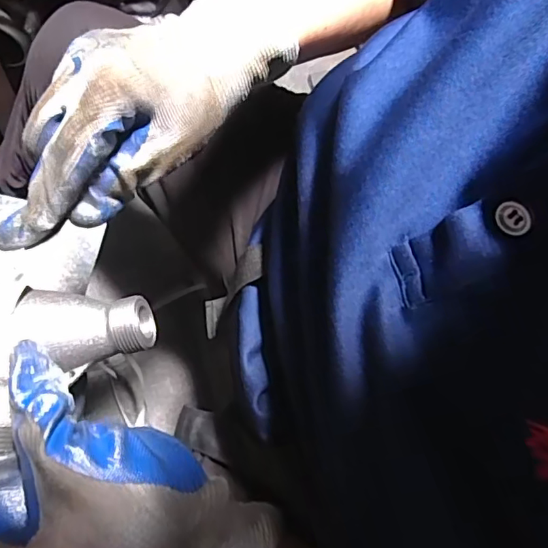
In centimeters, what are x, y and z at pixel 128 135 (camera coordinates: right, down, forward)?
(-6.9, -6.5, 23.0)

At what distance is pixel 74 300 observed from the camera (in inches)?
9.44

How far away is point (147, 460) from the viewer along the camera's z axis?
0.681 ft

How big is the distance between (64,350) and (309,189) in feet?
0.461

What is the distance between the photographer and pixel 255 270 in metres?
0.341

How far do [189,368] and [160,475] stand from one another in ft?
1.900

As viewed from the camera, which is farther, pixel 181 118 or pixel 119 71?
pixel 181 118

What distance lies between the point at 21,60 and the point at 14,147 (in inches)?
4.31

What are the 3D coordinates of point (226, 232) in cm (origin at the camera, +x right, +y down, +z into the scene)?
(-4.5, -3.8, 46.2)

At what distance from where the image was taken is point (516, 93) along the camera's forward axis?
7.48 inches

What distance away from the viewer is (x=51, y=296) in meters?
0.239

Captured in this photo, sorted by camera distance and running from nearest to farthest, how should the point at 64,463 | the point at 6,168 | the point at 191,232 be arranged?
the point at 64,463
the point at 191,232
the point at 6,168

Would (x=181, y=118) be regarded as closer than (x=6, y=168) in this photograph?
Yes

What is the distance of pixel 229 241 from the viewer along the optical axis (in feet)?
1.513

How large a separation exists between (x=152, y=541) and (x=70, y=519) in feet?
0.102

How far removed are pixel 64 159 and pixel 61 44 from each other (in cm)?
31.8

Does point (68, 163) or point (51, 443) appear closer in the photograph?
point (51, 443)

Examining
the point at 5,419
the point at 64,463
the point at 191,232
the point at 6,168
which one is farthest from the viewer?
the point at 6,168

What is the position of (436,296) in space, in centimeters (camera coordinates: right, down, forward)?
(5.5, 0.7, 19.9)

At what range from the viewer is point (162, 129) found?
22.8cm

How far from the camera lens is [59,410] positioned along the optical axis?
0.198m

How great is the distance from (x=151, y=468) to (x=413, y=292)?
0.121 metres

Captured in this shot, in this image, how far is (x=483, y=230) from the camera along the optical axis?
0.619ft
